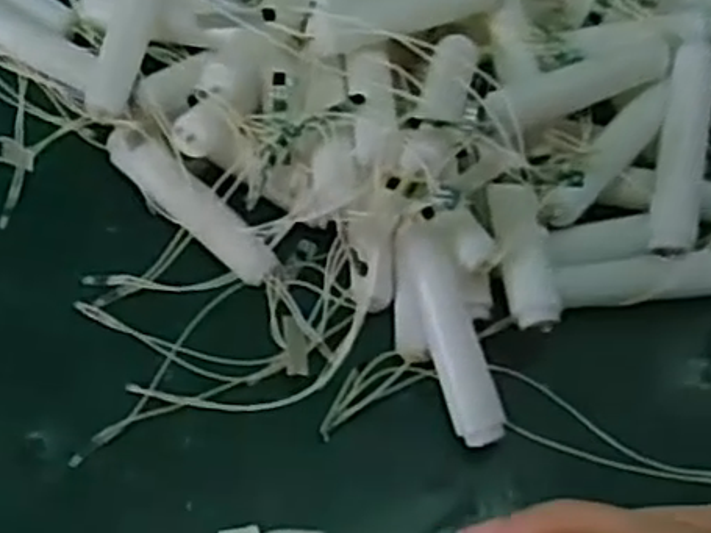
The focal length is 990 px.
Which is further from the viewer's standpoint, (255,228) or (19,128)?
(19,128)

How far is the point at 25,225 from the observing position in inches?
16.60

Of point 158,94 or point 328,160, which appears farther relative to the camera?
point 158,94

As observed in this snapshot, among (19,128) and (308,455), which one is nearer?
(308,455)

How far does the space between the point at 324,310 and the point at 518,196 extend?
8.7 centimetres

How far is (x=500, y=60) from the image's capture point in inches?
17.29

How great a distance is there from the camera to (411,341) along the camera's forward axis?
0.394m

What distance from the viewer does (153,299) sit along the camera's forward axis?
1.330 feet

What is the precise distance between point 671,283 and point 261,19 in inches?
7.74

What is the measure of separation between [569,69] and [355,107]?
0.100 m

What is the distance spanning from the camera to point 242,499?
36.5 cm

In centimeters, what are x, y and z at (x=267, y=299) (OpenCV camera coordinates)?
(-3.6, 1.4, 40.7)

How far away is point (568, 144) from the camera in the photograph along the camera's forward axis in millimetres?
423

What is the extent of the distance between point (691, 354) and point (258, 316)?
180 mm

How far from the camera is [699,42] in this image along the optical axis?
43.6 centimetres

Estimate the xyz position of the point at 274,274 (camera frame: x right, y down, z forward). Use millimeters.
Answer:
(-34, 4, 406)

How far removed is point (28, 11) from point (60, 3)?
0.049 ft

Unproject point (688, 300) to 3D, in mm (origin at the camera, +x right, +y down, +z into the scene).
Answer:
(137, 16, 426)

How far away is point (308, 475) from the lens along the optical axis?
37.2 cm

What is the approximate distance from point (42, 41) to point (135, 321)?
14.6cm

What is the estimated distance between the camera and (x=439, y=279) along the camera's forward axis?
0.382 meters
